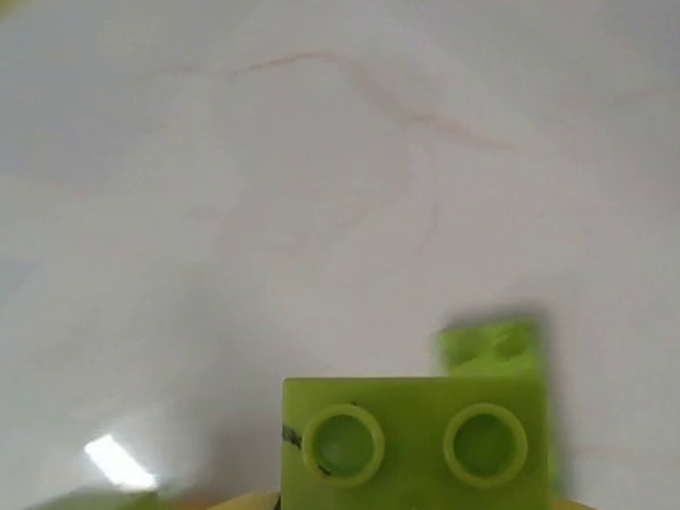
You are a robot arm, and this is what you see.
Q: Depth to the point at (x=617, y=367), please. (Unit: centimetres) Format: JSON
A: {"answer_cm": 21.3}
Q: Tell me the depth offset from the point at (x=490, y=475) to the point at (x=279, y=6). (Unit: centimetres) Format: JSON
A: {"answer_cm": 18.2}
Q: Does the point at (x=596, y=25) or the point at (x=149, y=214) sit farther from the camera? Format: JSON
A: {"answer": "point at (x=149, y=214)"}
Q: Checking: how far is the point at (x=318, y=168) from my camera right now, in centimetres? Format: JSON
A: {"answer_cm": 24.6}
Q: Judging from the image, how far is the point at (x=596, y=25) from the point at (x=617, y=367), in centimetres? Format: JSON
A: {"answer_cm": 11.2}
